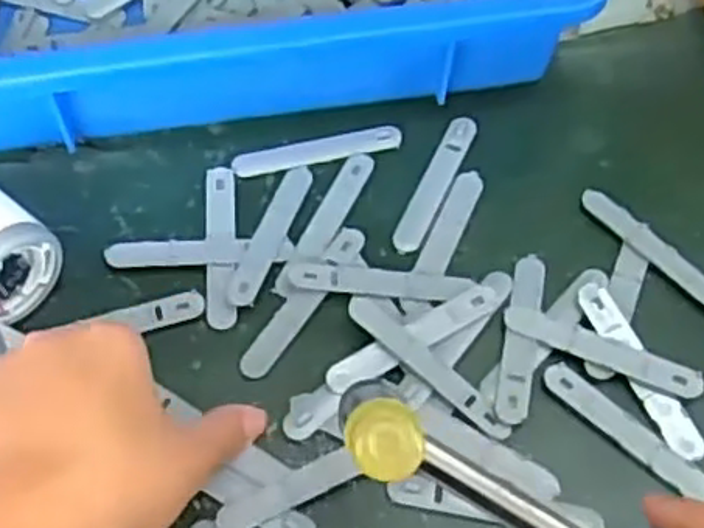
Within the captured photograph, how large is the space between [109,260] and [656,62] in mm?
333

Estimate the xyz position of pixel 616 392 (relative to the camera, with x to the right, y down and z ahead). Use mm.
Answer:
(126, 61, 467)

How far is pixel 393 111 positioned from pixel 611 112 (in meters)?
0.123

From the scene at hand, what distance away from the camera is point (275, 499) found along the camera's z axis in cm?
43.4

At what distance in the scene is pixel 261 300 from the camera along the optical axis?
488 mm

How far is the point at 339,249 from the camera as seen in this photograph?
501mm

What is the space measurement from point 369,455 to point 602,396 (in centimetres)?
19.9

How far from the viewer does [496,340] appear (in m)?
0.476

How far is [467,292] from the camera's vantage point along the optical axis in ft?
1.592

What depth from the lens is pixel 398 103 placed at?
1.799 ft

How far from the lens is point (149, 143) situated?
1.771 ft

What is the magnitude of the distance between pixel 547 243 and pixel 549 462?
0.118 metres

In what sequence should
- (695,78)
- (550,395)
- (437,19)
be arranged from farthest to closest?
(695,78)
(437,19)
(550,395)

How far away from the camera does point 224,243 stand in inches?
19.81

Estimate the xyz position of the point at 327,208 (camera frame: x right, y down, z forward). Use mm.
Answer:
(-13, -29, 516)

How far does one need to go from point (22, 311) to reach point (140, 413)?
135 mm

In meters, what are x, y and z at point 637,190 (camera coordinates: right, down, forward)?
(0.153, -0.040, 0.526)

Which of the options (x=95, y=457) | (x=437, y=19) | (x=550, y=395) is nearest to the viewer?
(x=95, y=457)

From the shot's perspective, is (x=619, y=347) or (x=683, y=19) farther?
(x=683, y=19)

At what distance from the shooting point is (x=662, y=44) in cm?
58.1

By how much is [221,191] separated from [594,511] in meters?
0.248

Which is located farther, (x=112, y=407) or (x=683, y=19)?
(x=683, y=19)

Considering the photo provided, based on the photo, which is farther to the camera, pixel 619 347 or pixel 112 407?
pixel 619 347
